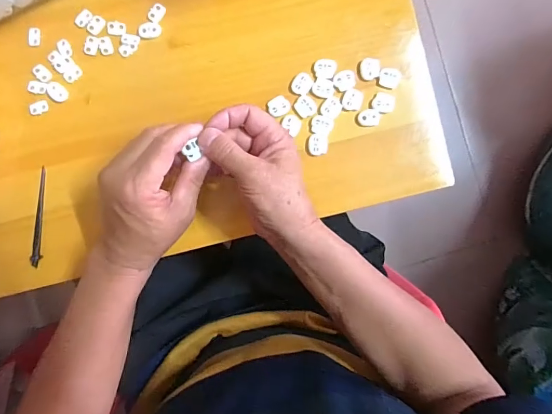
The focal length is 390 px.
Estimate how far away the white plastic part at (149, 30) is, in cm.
41.1
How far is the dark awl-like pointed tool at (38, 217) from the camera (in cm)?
41.2
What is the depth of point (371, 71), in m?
0.41
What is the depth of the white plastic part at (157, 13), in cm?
41.2
